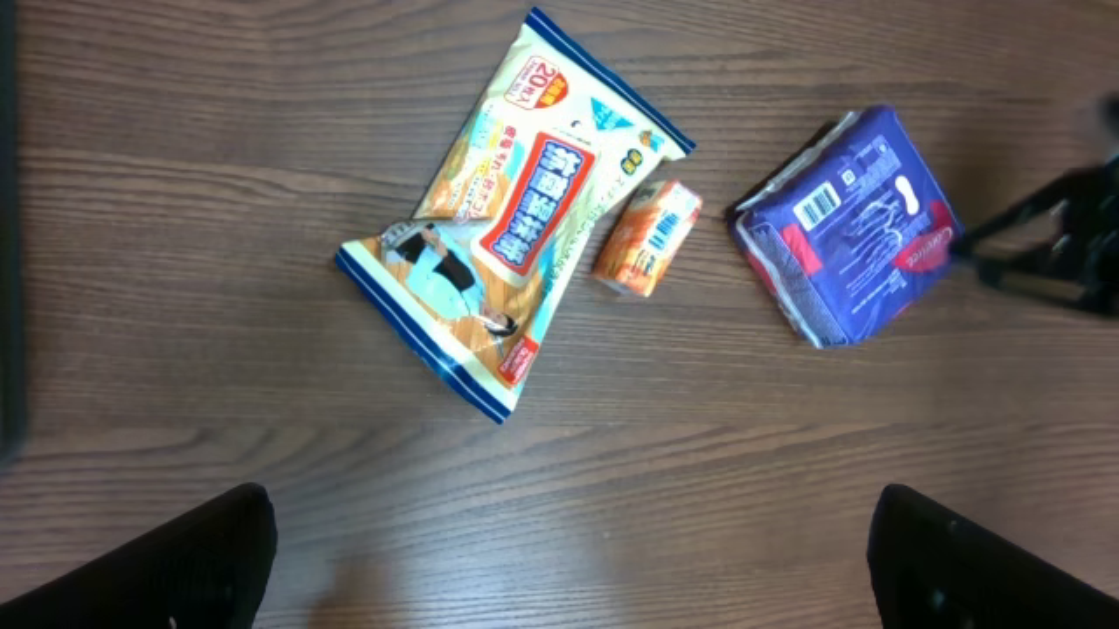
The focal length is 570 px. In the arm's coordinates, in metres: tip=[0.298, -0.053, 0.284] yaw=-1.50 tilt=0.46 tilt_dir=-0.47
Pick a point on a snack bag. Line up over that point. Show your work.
Snack bag: pixel (460, 273)
Where the gripper would land: (454, 348)
Offset right in the picture ≈ 0.004 m
Offset up in the picture ≈ 0.044 m
Picture right, in the arm's axes = (cos(yaw), sin(yaw)) = (cos(-1.50), sin(-1.50)) = (0.071, -0.997)
Picture up, in the arm's axes = (-sin(yaw), cos(yaw)) = (0.997, 0.071)
Move = offset right × picture right + offset up × picture up = 0.004 × (0.071, -0.997) + 0.044 × (0.997, 0.071) = (0.044, -0.001) m
Goal = tip + move = (0.298, -0.053) + (0.044, -0.001) = (0.342, -0.054) m
Distance to move = √(0.044² + (-0.001)²) = 0.044 m
Already lined up (within 0.02 m)? 0.044 ≥ 0.02, so no
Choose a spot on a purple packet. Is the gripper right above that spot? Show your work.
Purple packet: pixel (845, 228)
Where the gripper would land: (454, 348)
Offset right in the picture ≈ 0.258 m
Offset up in the picture ≈ 0.078 m
Picture right, in the arm's axes = (cos(yaw), sin(yaw)) = (cos(-1.50), sin(-1.50)) = (0.071, -0.997)
Picture up, in the arm's axes = (-sin(yaw), cos(yaw)) = (0.997, 0.071)
Move = offset right × picture right + offset up × picture up = 0.258 × (0.071, -0.997) + 0.078 × (0.997, 0.071) = (0.096, -0.252) m
Goal = tip + move = (0.298, -0.053) + (0.096, -0.252) = (0.394, -0.305) m
Distance to move = √(0.096² + (-0.252)²) = 0.270 m
Lined up (within 0.02 m)? 0.270 ≥ 0.02, so no
